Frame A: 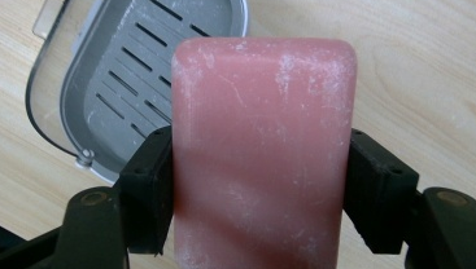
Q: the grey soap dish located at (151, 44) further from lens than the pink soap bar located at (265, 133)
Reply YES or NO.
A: YES
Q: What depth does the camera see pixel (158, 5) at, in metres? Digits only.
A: 0.158
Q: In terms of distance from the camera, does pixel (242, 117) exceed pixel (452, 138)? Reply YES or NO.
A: NO
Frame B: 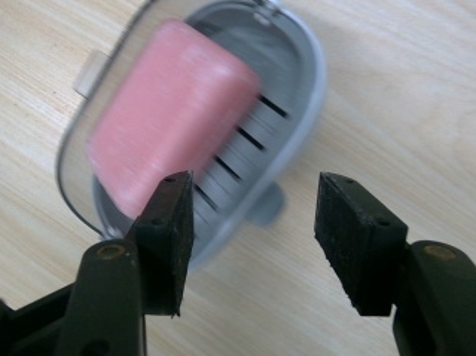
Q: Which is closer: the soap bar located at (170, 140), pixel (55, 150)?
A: soap bar located at (170, 140)
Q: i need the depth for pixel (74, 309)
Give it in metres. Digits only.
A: 0.052
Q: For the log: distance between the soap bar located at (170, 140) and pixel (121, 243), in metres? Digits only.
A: 0.078
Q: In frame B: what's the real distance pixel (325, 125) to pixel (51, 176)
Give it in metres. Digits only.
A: 0.173
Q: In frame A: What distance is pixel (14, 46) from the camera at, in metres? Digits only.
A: 0.194
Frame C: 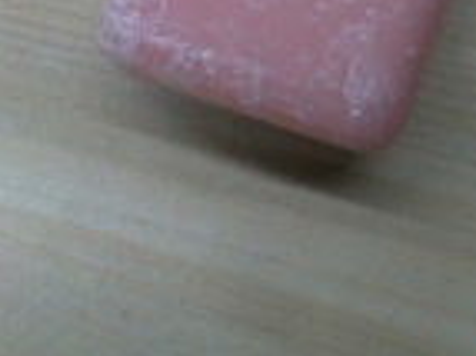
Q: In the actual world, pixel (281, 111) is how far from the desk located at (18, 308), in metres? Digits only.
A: 0.077
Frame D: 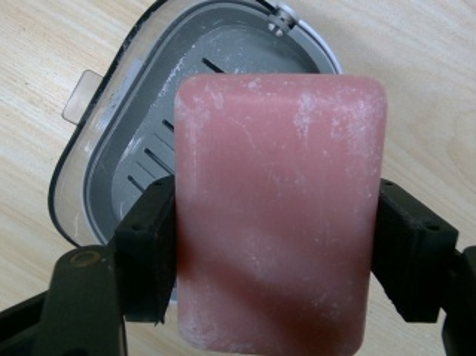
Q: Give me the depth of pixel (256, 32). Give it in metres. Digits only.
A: 0.140
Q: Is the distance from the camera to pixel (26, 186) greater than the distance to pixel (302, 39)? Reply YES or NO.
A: YES
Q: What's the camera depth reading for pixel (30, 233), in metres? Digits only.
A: 0.202
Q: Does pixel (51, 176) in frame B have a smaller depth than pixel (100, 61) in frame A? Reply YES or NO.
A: NO
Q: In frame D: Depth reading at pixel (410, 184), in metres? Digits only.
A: 0.172
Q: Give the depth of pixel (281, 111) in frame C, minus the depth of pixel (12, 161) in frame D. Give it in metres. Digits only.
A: -0.080
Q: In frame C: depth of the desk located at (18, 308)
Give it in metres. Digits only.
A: 0.153
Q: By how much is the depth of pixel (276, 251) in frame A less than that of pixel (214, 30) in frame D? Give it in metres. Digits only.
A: 0.062
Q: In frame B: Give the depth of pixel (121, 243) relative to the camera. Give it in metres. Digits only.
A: 0.071
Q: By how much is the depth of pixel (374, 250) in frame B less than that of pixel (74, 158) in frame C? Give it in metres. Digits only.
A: 0.075
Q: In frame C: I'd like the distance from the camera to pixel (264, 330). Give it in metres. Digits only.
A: 0.146
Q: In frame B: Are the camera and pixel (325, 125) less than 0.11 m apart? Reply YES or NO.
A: NO
